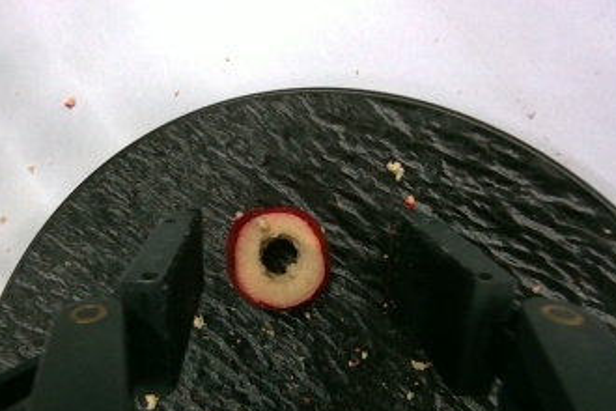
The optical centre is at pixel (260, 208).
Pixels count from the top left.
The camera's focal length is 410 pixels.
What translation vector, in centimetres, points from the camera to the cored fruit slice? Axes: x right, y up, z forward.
(0.5, -1.3, 11.4)
